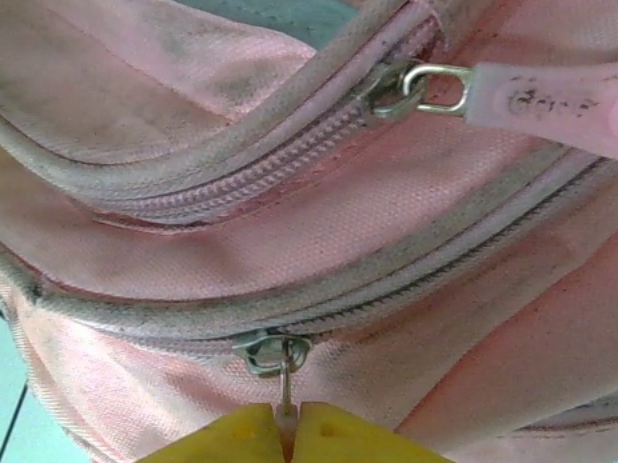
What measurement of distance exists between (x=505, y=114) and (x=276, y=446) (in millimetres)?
61

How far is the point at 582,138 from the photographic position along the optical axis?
0.082 metres

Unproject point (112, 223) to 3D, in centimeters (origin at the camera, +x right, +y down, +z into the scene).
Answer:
(-3.9, -0.2, 10.3)

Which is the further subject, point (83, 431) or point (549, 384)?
point (83, 431)

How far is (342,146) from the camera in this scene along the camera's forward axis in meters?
0.089

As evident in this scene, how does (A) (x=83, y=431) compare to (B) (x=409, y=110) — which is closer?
(B) (x=409, y=110)

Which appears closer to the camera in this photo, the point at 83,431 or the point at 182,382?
the point at 182,382

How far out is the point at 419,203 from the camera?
3.39 inches

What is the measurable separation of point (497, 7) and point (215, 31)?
5.1 cm

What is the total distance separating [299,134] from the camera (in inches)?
3.37

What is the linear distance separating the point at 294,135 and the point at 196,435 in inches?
1.92

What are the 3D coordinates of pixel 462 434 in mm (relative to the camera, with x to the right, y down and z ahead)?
(27, 36, 95)

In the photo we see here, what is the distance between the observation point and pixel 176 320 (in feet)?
0.295

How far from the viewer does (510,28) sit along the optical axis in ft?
0.303

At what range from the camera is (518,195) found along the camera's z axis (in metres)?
0.086

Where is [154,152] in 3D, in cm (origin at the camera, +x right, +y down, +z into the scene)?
(-2.8, -1.4, 9.4)

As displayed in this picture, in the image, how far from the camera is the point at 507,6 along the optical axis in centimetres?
9.3

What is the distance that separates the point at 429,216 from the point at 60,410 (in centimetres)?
10.1

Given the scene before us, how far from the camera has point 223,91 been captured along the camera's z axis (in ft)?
0.317
